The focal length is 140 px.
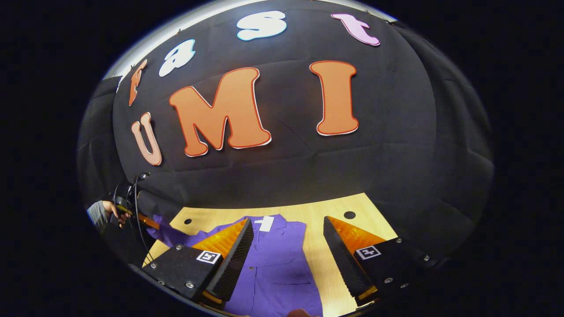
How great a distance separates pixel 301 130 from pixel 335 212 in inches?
16.87

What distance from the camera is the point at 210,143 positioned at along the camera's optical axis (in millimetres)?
446

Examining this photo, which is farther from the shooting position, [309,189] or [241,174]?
[309,189]

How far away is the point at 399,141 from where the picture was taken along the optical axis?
46.6 cm

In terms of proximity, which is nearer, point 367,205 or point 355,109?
point 355,109

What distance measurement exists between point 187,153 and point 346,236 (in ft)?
1.889

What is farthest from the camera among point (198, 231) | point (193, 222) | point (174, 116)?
point (193, 222)

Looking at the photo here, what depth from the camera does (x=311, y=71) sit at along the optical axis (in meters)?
0.345

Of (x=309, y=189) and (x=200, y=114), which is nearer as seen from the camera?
(x=200, y=114)

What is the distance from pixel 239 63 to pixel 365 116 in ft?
1.564

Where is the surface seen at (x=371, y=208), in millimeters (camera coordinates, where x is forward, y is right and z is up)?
(529, 408, -241)

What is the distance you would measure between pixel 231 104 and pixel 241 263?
43.9cm

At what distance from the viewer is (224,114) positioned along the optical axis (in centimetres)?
39.6

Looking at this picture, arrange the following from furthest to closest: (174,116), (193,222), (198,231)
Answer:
(193,222) → (198,231) → (174,116)

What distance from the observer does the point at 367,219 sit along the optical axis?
475 millimetres

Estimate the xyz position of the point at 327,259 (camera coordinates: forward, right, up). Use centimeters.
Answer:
(33.6, 14.2, -35.4)

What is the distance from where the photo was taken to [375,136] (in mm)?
463

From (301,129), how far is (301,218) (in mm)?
420

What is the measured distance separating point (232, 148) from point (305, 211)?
0.443 meters

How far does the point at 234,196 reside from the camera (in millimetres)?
617

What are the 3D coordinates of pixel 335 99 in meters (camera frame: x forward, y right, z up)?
(0.390, 0.169, 0.230)

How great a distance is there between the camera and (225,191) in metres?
0.594

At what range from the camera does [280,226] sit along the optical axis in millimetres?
529
